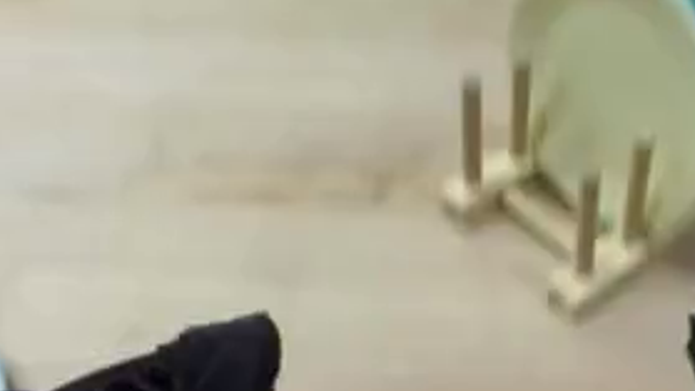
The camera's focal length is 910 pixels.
Query: Need depth of the rack from the camera.
Result: 39.6 cm
Query: Locate the cream plate with one point.
Result: (619, 80)
Query: From the camera, how far is the spot at pixel (66, 56)?
Result: 52.3 cm
Query: If I'm looking through this camera, how far away is the spot at pixel (561, 140)?
Result: 37.7 cm
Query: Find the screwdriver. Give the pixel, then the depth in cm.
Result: I'd need a view that shows the screwdriver, and this one doesn't.
